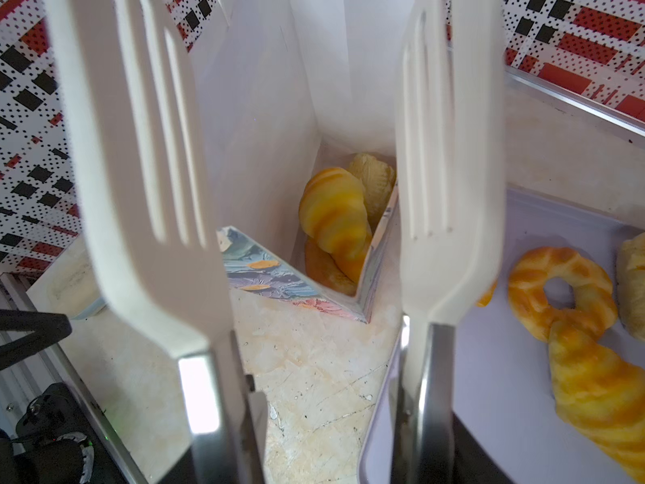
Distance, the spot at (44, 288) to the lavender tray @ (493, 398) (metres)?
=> roughly 0.648 metres
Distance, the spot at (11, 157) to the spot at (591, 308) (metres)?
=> roughly 0.757 metres
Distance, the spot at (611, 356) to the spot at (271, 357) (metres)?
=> roughly 0.352 metres
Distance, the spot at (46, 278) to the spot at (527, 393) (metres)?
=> roughly 0.686 metres
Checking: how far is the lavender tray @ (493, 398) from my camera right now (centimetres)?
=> roughly 29.7 centimetres
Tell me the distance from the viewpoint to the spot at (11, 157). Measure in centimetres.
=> roughly 39.1 centimetres
